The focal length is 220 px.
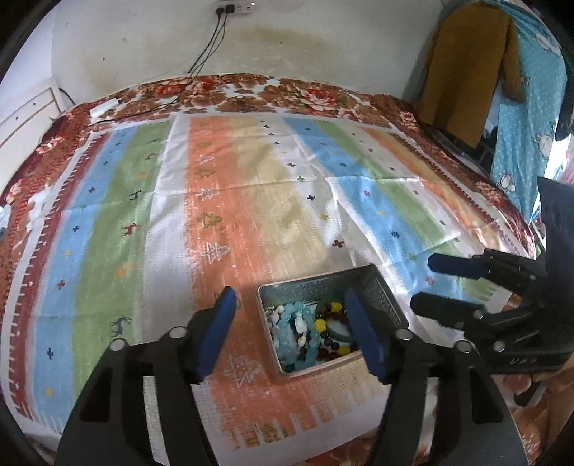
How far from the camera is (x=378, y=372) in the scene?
6.4cm

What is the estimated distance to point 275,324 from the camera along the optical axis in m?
0.235

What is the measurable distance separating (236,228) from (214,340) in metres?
0.265

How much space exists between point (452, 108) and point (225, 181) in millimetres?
1174

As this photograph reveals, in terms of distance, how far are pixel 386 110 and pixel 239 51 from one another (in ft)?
2.644

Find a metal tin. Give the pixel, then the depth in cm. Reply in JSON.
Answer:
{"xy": [380, 290], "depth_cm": 23.2}

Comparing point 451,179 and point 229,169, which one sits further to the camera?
point 451,179

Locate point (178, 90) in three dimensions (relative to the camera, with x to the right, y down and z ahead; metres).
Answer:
(-0.482, -0.628, 0.703)

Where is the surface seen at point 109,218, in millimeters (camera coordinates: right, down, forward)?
(-317, -33, 287)

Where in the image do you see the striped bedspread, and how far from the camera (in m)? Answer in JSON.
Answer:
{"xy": [251, 201], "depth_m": 0.381}

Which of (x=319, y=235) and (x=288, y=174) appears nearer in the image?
(x=319, y=235)

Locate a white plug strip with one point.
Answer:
(104,108)

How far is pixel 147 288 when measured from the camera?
0.232 metres

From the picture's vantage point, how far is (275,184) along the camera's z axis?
16.68 inches

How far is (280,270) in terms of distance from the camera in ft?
0.980

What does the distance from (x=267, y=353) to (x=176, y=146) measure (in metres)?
0.508

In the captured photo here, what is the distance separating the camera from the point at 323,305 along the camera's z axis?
25.2cm

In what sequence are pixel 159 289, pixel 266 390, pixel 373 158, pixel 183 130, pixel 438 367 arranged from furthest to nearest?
pixel 373 158 → pixel 183 130 → pixel 159 289 → pixel 266 390 → pixel 438 367

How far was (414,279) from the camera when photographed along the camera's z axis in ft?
1.068

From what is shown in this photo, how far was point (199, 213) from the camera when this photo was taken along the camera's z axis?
1.117ft

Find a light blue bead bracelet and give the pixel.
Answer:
(291,323)
